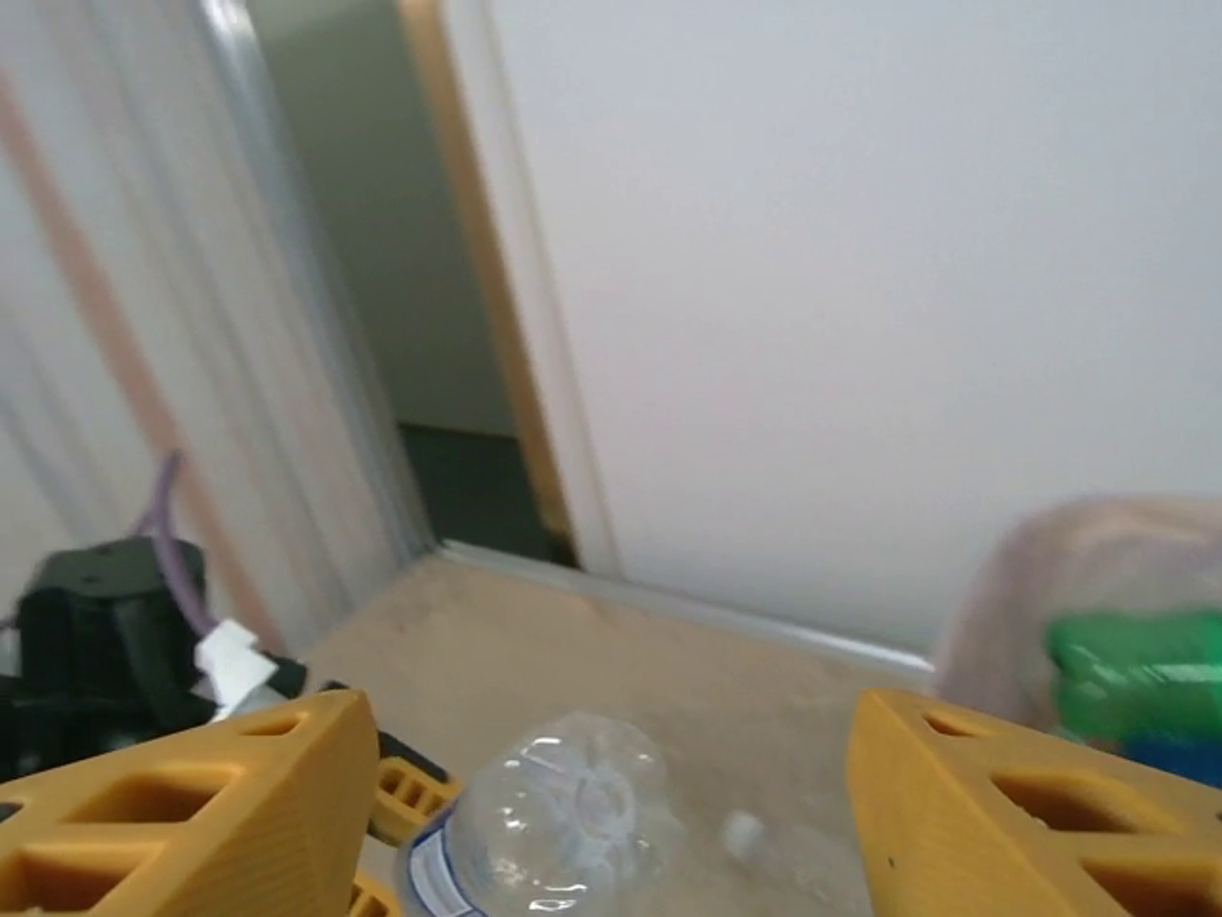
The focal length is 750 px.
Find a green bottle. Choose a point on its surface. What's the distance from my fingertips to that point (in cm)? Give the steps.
Where the fingertips would meet: pixel (612, 725), depth ≈ 9.4 cm
Green bottle: pixel (1138, 673), depth ≈ 34.6 cm
Forward = object depth − fingertip depth = 34.6 − 9.4 = 25.2 cm
Right of the fingertips ≈ 24.6 cm
Down from the fingertips ≈ 6.8 cm
Total distance = √(forward² + right² + down²) = √(25.2² + 24.6² + 6.8²) = 35.9 cm
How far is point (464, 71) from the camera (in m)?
0.770
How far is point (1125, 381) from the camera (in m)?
0.564
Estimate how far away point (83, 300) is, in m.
0.754
